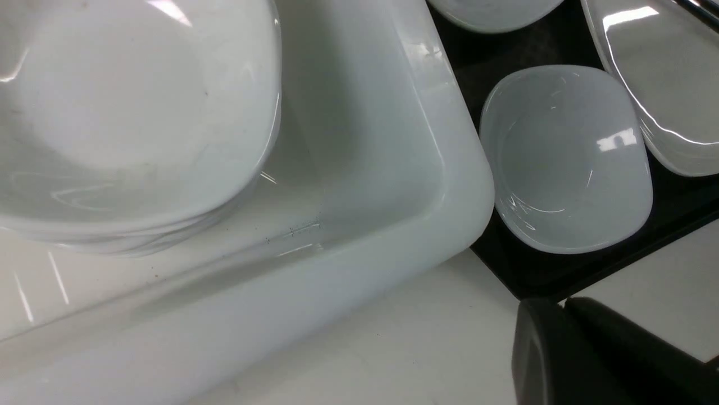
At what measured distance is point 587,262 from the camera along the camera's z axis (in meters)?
0.364

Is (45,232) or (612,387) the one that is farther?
(45,232)

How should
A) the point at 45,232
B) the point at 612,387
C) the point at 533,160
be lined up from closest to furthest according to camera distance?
1. the point at 612,387
2. the point at 45,232
3. the point at 533,160

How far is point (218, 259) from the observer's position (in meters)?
0.306

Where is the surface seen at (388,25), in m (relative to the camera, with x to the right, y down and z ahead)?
(0.010, -0.070, 0.194)

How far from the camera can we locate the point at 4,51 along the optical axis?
0.188 metres

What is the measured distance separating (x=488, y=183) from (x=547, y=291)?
18.8 centimetres

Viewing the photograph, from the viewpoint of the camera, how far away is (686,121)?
398 mm

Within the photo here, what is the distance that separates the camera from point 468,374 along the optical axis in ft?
1.112

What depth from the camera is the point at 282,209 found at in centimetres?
31.8

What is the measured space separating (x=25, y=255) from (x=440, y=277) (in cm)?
24.5

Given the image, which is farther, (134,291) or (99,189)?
(134,291)

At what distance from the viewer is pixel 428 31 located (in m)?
0.197

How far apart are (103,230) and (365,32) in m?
0.124

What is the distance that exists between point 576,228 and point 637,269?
6.8 cm

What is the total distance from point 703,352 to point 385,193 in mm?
310

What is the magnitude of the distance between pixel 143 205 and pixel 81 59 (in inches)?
2.56

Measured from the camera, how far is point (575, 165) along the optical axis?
1.200ft

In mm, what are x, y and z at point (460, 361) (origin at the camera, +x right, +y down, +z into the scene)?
(66, 102, 339)

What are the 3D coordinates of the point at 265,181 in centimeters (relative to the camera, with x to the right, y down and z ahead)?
(-6.0, -1.7, 31.8)

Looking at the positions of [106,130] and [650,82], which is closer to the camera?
[106,130]

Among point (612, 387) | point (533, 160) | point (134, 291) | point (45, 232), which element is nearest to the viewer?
point (612, 387)

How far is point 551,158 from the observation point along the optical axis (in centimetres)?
36.3
